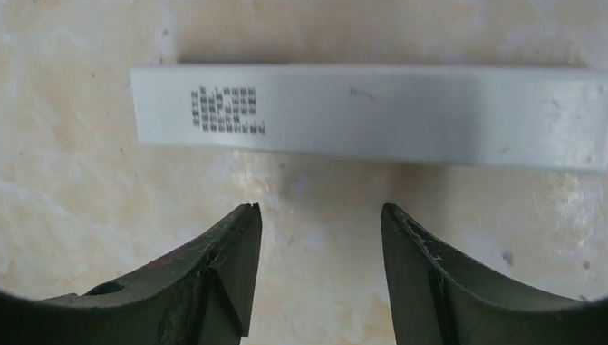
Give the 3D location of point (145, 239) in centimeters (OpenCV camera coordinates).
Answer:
(-7.6, 3.2, 19.5)

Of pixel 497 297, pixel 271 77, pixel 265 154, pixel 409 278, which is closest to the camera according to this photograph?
pixel 497 297

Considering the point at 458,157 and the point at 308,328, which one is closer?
the point at 458,157

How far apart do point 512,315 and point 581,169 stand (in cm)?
8.0

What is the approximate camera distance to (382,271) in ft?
0.521

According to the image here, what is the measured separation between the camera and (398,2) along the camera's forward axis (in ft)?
0.420

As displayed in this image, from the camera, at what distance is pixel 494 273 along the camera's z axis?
8.3 cm

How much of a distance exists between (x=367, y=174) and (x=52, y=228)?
6.72 inches

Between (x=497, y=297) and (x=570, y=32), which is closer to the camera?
(x=497, y=297)

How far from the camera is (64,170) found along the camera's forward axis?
19.8 cm

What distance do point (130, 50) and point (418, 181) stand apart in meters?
0.130

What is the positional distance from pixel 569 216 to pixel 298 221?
0.100m

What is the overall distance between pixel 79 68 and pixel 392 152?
0.146 meters

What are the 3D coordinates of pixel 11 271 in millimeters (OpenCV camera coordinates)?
(-166, 56, 234)

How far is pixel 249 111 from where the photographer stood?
129 mm

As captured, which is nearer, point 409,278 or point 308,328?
point 409,278

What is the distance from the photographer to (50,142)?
196mm

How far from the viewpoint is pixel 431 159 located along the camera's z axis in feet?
0.379

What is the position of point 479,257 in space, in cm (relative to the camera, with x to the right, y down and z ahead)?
(6.6, 3.2, 14.4)

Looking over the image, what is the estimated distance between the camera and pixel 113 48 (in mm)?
169

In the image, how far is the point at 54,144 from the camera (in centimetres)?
19.6

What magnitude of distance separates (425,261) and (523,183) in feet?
0.218

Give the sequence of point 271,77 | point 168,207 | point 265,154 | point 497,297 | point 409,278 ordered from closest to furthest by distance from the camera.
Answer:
point 497,297 < point 409,278 < point 271,77 < point 265,154 < point 168,207
